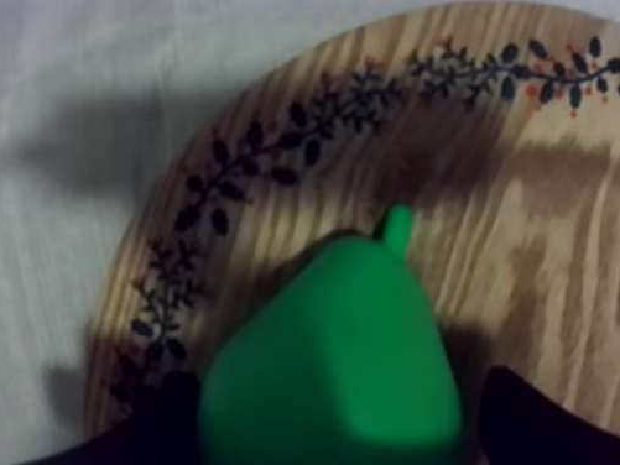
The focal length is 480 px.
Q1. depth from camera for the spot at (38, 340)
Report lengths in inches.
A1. About 6.5 in

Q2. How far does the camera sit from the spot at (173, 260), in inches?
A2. About 5.6 in

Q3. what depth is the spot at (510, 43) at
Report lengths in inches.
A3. About 5.1 in

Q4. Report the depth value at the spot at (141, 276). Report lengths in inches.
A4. About 5.6 in

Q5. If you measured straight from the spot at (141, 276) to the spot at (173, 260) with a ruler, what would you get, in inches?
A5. About 0.5 in

